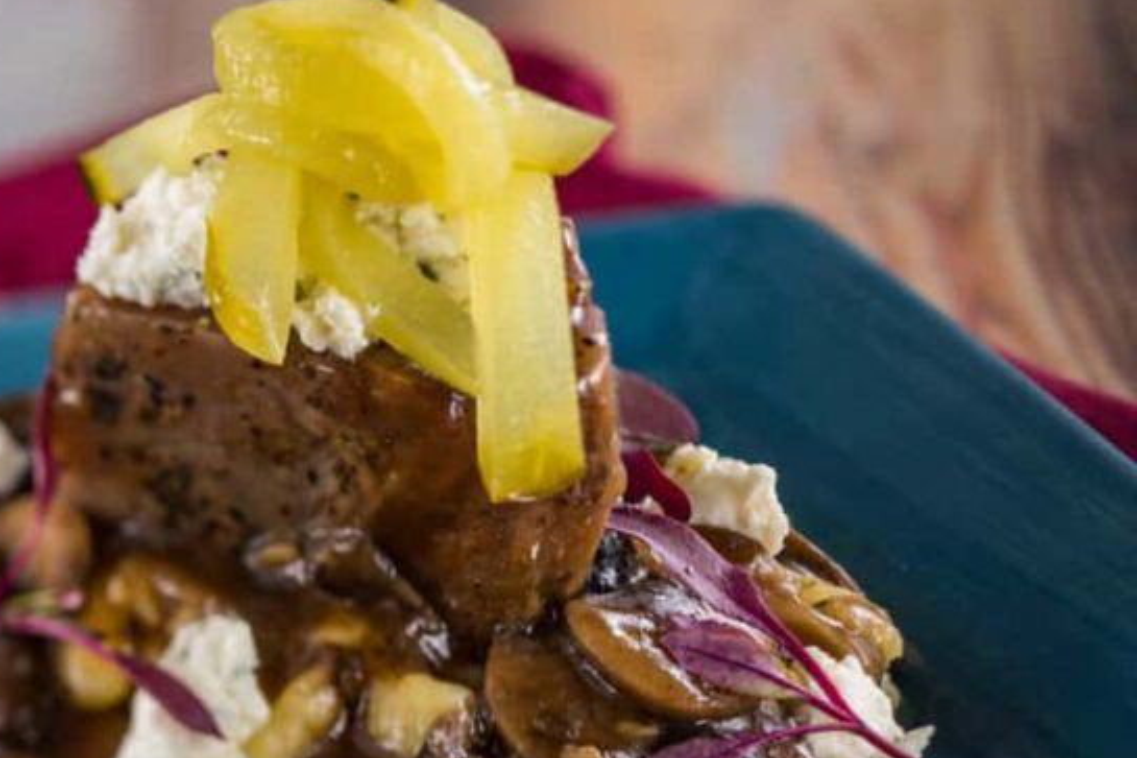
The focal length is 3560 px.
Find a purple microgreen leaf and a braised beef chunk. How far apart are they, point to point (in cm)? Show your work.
Purple microgreen leaf: at (741, 608), depth: about 41.3 cm
Braised beef chunk: at (320, 456), depth: about 45.7 cm
Offset across the image: about 4.9 cm
Depth offset = 45.7 - 41.3 = 4.4 cm
Distance = sqrt(offset across the image^2 + depth offset^2) = sqrt(4.9^2 + 4.4^2) = 6.6 cm
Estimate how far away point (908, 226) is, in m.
0.454
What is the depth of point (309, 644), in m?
0.466
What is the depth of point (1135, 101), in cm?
45.0
